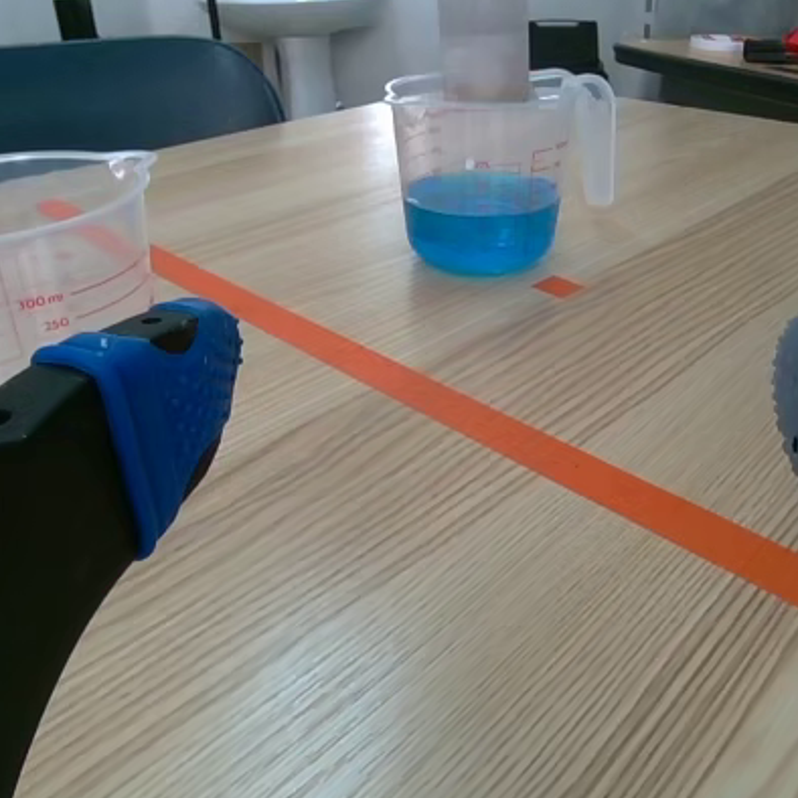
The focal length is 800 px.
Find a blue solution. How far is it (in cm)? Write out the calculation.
Pixel: (476, 223)
Opposite edges: (408, 223), (555, 223)
Apparent size = 555 - 408 = 147 px
Actual size: about 7.3 cm
Depth = focal length * actual size / apparent size = 800 * 7.3 / 147 = 39.7 cm
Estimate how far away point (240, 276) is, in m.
0.401
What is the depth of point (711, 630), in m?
0.198
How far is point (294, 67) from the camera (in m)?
2.349
